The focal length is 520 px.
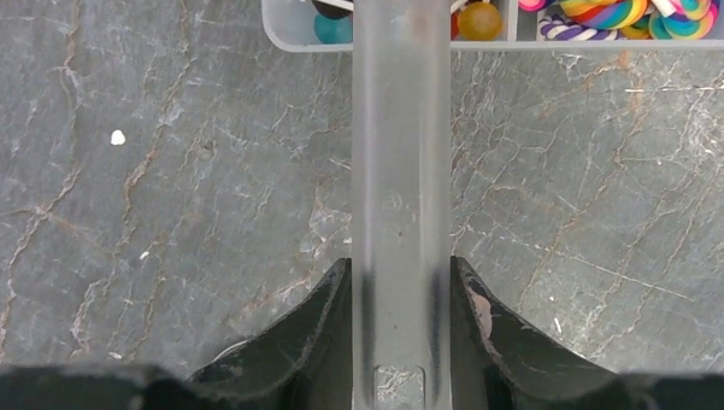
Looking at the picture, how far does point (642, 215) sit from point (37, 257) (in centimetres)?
27.9

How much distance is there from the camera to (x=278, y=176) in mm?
230

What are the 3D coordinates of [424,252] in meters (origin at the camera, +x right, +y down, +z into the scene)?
(0.016, 0.012, 0.130)

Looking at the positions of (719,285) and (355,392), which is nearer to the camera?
(355,392)

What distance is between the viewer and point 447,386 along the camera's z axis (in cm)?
12.7

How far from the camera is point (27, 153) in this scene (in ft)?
0.826

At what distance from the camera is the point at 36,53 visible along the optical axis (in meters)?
0.237

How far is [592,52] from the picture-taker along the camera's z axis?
191 millimetres

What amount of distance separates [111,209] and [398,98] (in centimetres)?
17.6

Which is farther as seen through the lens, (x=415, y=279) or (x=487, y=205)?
(x=487, y=205)

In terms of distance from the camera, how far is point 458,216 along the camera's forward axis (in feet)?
0.717

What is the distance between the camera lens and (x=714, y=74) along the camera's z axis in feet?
0.603

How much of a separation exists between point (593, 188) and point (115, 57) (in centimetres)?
20.8

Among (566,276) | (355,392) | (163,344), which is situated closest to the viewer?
(355,392)

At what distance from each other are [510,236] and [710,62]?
10.1 centimetres

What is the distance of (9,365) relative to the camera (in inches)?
11.33

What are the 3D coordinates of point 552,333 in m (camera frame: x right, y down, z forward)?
(0.084, 0.057, 0.224)

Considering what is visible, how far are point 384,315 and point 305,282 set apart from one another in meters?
0.118

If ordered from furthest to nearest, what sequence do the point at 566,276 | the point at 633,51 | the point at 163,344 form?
the point at 163,344
the point at 566,276
the point at 633,51

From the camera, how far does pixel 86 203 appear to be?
0.829 ft

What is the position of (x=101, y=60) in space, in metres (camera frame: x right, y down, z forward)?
(-0.110, -0.061, 0.232)

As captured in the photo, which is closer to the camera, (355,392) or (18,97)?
(355,392)
